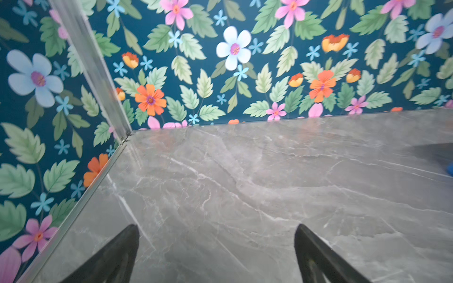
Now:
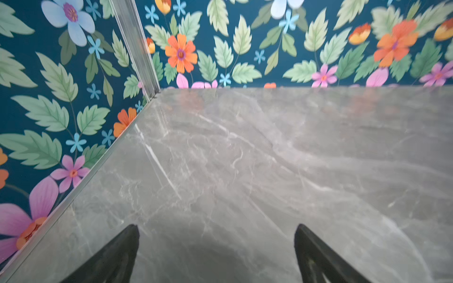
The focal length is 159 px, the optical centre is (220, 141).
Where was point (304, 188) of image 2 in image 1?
[262, 221]
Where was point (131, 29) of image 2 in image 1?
[99, 81]
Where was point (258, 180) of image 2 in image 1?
[224, 219]
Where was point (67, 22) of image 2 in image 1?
[34, 88]
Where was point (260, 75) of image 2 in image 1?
[223, 113]
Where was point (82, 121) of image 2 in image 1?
[50, 179]
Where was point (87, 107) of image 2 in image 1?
[55, 164]
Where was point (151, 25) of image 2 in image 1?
[120, 77]
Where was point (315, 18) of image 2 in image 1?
[261, 70]
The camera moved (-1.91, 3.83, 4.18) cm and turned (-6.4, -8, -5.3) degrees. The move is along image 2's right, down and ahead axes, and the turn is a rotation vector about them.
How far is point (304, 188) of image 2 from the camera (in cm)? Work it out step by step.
Same point in image 1: (262, 221)
Lens distortion: small, but non-square pixels can throw off triangulation
Estimated depth ≈ 20.1 cm
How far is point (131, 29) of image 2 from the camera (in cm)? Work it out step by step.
Same point in image 1: (99, 81)
Lens distortion: small, but non-square pixels can throw off triangulation
Estimated depth ≈ 37.5 cm
